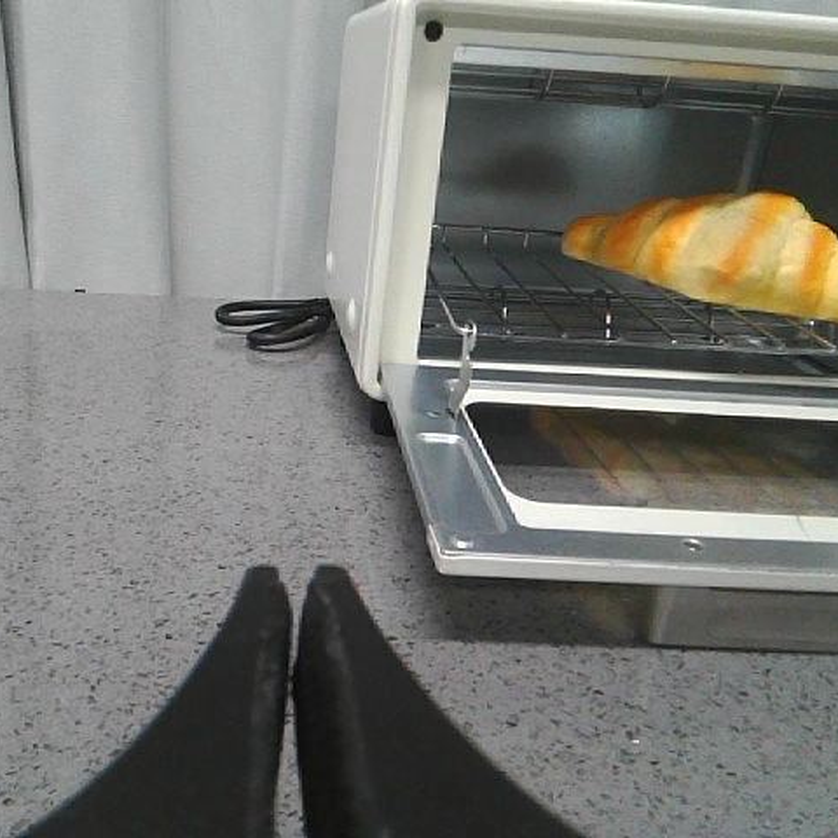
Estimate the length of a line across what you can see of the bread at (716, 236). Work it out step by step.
Real span ≈ 5.3 cm
Edge pixels: (706, 299), (723, 194)
Span in pixels = √((723 − 706)² + (299 − 194)²) = 106 px
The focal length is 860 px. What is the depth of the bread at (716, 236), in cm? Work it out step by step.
Depth = focal length × real span ÷ span in pixels = 860 × 5.3 ÷ 106 = 43.0 cm
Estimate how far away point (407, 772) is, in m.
0.068
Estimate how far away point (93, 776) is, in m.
0.219
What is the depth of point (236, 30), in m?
0.607
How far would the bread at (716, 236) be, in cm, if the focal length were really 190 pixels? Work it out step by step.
Depth = focal length × real span ÷ span in pixels = 190 × 5.3 ÷ 106 = 9.5 cm
